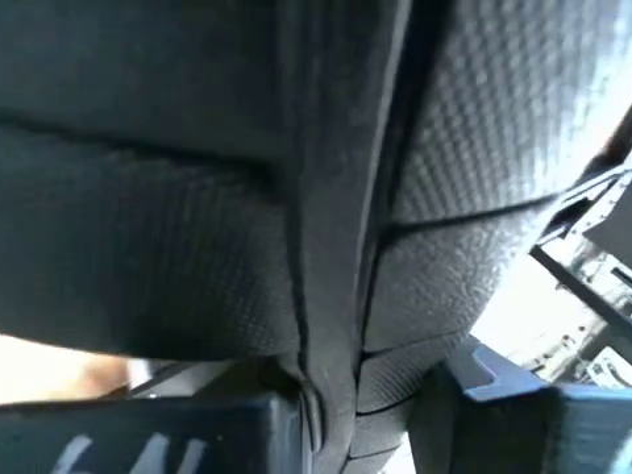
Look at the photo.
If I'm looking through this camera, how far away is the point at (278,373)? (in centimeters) 6.6
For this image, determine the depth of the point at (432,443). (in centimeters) 6.8
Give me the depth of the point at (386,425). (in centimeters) 8.0
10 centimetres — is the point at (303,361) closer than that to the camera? Yep.
